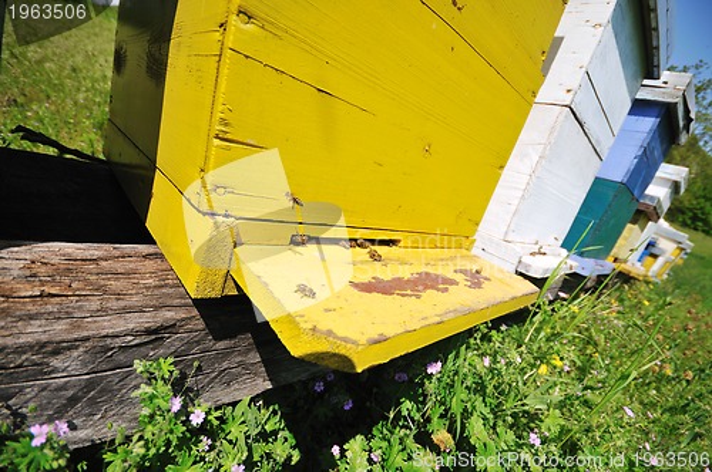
| the wooden plank at pixel (372, 297) span across (m) | 0.12 |
| farther one between the wooden plank at pixel (372, 297) and the wooden hive box at pixel (664, 189) | wooden hive box |
| depth at the blue beehive box at pixel (640, 147) (m) | 1.23 |
